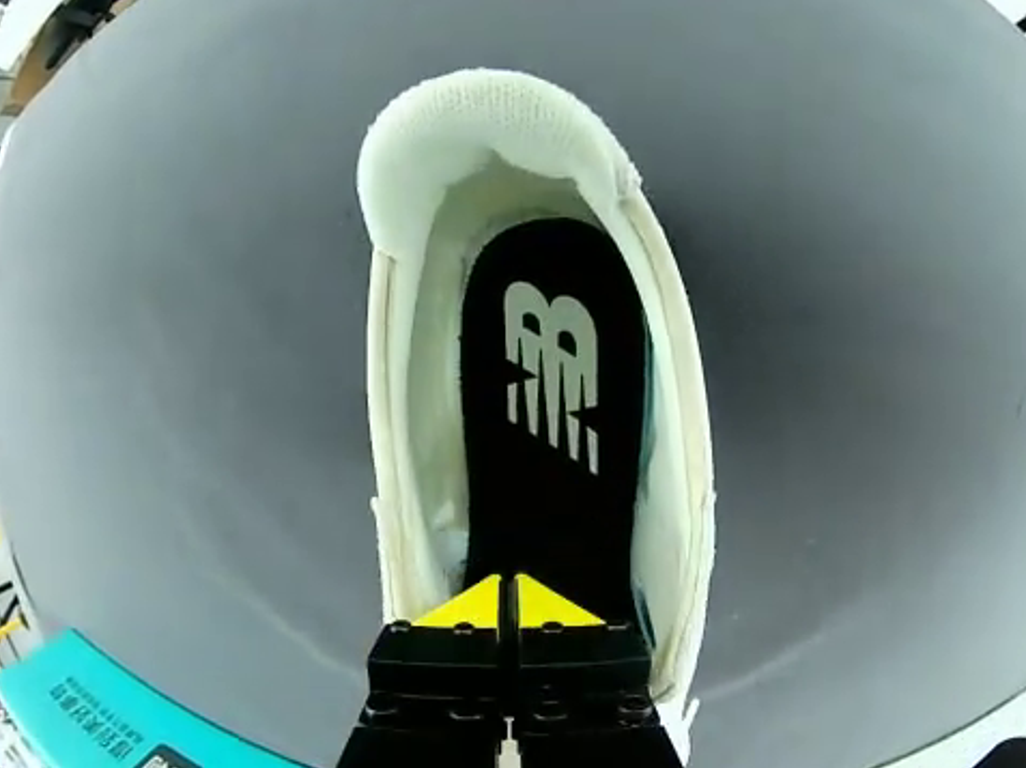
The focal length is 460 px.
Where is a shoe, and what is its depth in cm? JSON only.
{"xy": [536, 381], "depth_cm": 13.8}
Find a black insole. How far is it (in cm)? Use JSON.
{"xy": [553, 338], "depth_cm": 13.3}
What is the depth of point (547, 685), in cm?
7.1
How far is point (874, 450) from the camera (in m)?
0.16
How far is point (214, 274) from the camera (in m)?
0.20
